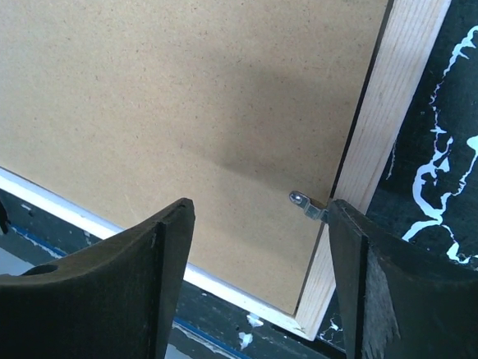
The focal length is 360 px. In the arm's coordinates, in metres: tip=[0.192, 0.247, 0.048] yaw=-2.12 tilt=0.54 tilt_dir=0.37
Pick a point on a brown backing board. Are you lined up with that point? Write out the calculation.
Brown backing board: at (149, 84)
Where the gripper would land: (281, 178)
Gap right in the image ≈ -0.067 m
Gap up in the image ≈ 0.037 m
Image right, in the arm's axes = (cos(yaw), sin(yaw)) = (cos(-2.12), sin(-2.12)) = (-0.522, -0.853)
Image up, in the arm's axes = (-sin(yaw), cos(yaw)) = (0.853, -0.522)
Move = gap right × image right + gap up × image up = -0.067 × (-0.522, -0.853) + 0.037 × (0.853, -0.522) = (0.067, 0.038) m
New position = tip + move = (0.192, 0.247) + (0.067, 0.038) = (0.259, 0.285) m
Length of the move = √(0.067² + 0.038²) = 0.077 m
Lined up (within 0.02 m)? 0.077 ≥ 0.02, so no
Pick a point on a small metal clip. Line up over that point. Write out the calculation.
Small metal clip: at (314, 207)
Where the gripper would land: (281, 178)
Gap right in the image ≈ 0.017 m
Gap up in the image ≈ -0.009 m
Image right, in the arm's axes = (cos(yaw), sin(yaw)) = (cos(-2.12), sin(-2.12)) = (-0.522, -0.853)
Image up, in the arm's axes = (-sin(yaw), cos(yaw)) = (0.853, -0.522)
Move = gap right × image right + gap up × image up = 0.017 × (-0.522, -0.853) + (-0.009) × (0.853, -0.522) = (-0.017, -0.010) m
New position = tip + move = (0.192, 0.247) + (-0.017, -0.010) = (0.175, 0.237) m
Length of the move = √((-0.017)² + (-0.010)²) = 0.01972 m
Already lined up (within 0.02 m)? 0.01972 < 0.02, so yes
